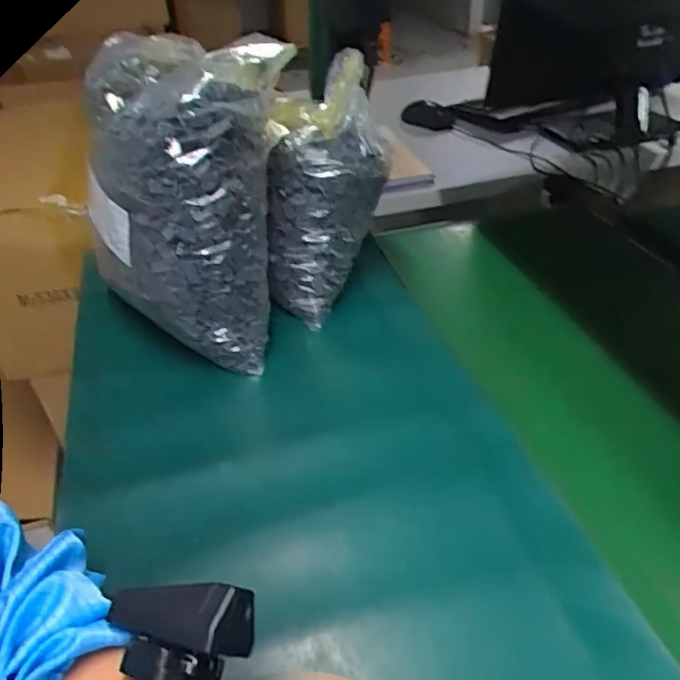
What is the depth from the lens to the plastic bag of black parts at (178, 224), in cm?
55.8
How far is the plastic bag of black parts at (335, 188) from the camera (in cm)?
59.6
